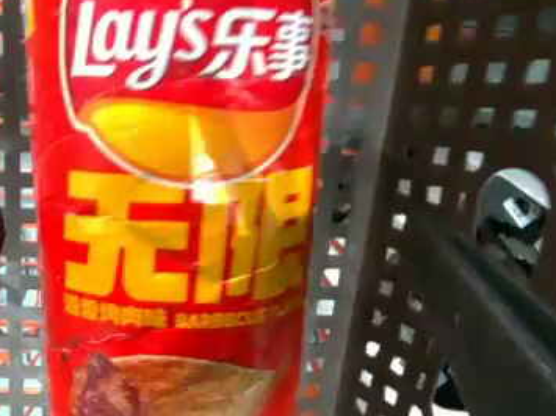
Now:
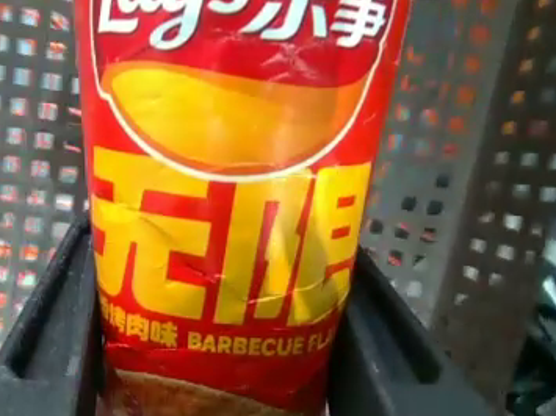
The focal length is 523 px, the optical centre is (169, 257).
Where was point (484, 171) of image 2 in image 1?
[397, 134]
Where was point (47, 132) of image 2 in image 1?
out of view
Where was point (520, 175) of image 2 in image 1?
[437, 140]
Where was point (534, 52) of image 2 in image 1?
out of view
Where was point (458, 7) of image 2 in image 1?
out of view
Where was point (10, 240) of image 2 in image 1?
out of view
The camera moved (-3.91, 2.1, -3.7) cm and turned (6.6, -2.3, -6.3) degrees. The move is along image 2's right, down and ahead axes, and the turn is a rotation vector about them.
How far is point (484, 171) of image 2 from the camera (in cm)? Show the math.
Match in image 1: (397, 134)
Lens distortion: small
Without the rotation = (397, 134) rotated by (-6.6, 2.3, 6.3) degrees = (427, 221)
Disparity in x = 427 − 484 = -57 px
Pixels from centre = 427 − 169 = 258 px
Depth = (focal length × move right − pixels from centre × move ahead) ÷ disparity = (523 × (-3.91) − 258 × (-3.7)) ÷ (-57) = (-2044.93 − (-954.6)) ÷ (-57) = -1090.33 ÷ (-57) = 19.1 cm
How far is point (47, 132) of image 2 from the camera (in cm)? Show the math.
Match in image 1: out of view, so can't triangulate
Depth ≈ 19.6 cm
